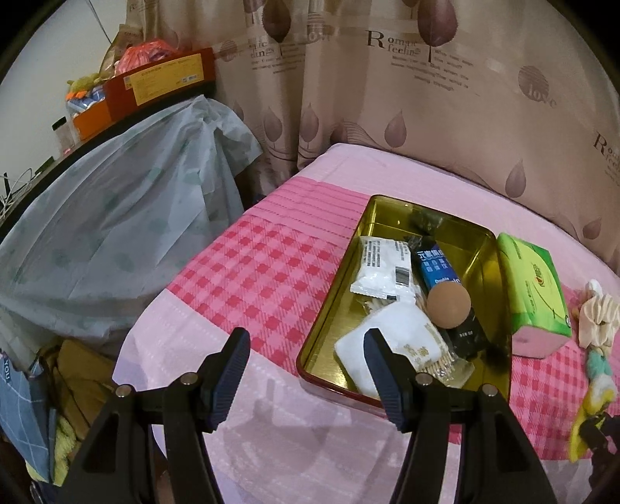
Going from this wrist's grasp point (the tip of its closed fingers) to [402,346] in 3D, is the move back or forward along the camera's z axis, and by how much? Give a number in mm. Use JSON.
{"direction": "forward", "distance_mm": 40}

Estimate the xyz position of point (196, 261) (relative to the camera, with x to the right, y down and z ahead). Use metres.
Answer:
(-0.144, -0.008, 0.291)

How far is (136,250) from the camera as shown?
21.80 inches

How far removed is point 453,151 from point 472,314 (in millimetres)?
404

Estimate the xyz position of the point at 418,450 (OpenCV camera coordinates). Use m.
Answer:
(0.029, 0.047, 0.043)

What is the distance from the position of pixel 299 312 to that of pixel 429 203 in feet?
0.967

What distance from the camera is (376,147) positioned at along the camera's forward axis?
513mm

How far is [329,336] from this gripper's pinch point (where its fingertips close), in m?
0.092

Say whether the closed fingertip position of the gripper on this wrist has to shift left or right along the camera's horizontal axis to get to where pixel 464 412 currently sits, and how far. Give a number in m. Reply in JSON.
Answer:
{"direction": "right", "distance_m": 0.056}

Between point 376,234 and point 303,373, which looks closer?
point 303,373

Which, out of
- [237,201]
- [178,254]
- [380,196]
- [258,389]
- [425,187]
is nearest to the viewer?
[258,389]

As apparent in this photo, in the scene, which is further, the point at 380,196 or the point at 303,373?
the point at 380,196

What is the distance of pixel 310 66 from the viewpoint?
35.4 cm

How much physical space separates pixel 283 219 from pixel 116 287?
0.549 metres

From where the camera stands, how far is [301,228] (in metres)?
0.323

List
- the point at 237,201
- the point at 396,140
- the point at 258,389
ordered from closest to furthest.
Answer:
the point at 258,389, the point at 396,140, the point at 237,201

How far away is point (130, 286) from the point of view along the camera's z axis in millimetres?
550

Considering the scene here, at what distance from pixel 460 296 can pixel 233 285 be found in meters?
0.239

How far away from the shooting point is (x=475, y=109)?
30.9 cm

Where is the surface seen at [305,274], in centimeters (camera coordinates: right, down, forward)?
(0.0, 0.8, 27.0)

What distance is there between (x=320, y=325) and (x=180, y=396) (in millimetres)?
142

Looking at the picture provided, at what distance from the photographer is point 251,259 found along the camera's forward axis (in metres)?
0.286

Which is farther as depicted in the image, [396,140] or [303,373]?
[396,140]

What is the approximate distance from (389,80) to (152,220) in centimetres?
70.9

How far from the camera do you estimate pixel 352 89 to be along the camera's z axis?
432 mm

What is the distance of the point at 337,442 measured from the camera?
0.498 feet

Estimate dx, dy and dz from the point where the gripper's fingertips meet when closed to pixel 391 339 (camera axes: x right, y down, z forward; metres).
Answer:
(0.069, 0.023, 0.046)
